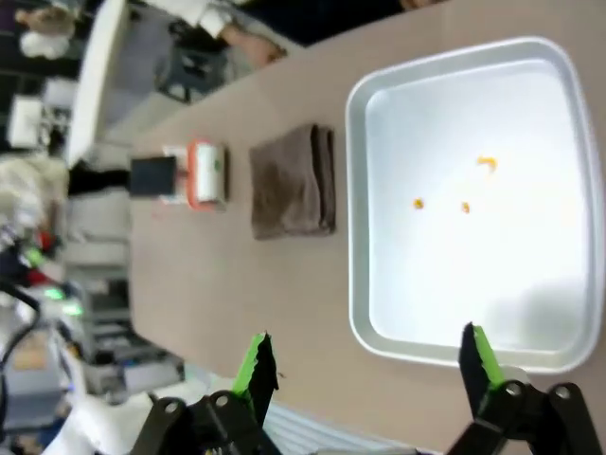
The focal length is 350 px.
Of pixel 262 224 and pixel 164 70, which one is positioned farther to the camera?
pixel 164 70

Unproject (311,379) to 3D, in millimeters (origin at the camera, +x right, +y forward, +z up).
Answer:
(20, 488, -211)

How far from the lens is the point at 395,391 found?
0.399 metres

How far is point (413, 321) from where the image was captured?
0.388 metres

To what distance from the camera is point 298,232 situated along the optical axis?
1.626ft

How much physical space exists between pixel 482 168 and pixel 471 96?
0.087m

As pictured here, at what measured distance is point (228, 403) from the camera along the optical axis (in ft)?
0.294

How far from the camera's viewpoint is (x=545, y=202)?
0.290 meters

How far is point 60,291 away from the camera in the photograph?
6.428ft

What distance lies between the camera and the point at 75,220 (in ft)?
12.464

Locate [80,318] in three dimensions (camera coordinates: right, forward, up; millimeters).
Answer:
(-1345, 1803, -492)

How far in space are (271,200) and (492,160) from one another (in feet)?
1.070

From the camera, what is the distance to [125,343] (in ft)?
6.897

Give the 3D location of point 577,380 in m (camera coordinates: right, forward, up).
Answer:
(0.284, 0.246, -0.145)

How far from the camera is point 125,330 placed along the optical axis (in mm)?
2139

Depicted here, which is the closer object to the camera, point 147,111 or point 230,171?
point 230,171

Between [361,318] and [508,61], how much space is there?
0.359 m

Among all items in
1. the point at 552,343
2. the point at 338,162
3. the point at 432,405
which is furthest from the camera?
the point at 338,162

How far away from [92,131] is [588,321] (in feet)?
5.883

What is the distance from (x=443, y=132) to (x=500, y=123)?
0.229ft

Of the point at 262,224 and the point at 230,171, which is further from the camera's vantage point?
the point at 230,171

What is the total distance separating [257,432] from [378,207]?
373mm

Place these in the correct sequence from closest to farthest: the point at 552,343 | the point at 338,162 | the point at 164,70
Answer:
the point at 552,343 < the point at 338,162 < the point at 164,70
